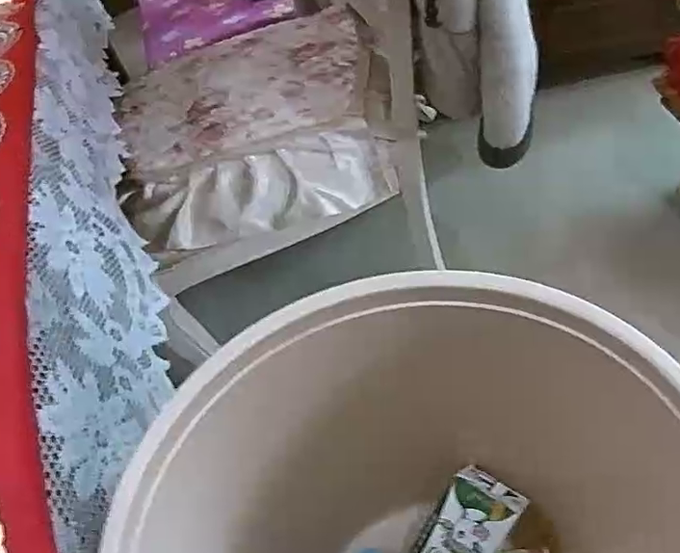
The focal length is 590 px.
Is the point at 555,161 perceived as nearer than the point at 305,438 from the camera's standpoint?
No

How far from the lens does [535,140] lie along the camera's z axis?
1305 mm

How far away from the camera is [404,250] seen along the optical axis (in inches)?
46.01

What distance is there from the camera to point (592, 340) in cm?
23.1

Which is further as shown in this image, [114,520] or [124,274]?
[124,274]

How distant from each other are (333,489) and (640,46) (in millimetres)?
1486

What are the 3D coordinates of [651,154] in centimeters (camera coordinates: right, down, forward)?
(69.7, -31.8, 122.3)

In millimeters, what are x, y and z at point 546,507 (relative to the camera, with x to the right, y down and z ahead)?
(135, 145, 348)

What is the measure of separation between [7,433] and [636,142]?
137.9cm

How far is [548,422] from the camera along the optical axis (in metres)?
0.29

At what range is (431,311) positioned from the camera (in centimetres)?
25.7

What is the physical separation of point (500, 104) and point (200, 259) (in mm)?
399

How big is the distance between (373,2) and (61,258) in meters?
0.52

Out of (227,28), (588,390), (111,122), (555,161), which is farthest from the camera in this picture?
(555,161)

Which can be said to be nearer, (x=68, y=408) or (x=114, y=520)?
(x=114, y=520)

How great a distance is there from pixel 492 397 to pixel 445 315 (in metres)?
0.07

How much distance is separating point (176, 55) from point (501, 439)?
965mm

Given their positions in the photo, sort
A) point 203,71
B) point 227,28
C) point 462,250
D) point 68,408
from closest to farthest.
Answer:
point 68,408 < point 203,71 < point 227,28 < point 462,250

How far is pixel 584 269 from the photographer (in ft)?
3.52

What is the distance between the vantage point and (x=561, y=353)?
0.24 meters

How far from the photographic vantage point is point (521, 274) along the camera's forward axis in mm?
1091

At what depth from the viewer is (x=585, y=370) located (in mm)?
240

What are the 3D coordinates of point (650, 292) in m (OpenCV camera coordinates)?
(0.579, 0.004, 1.017)
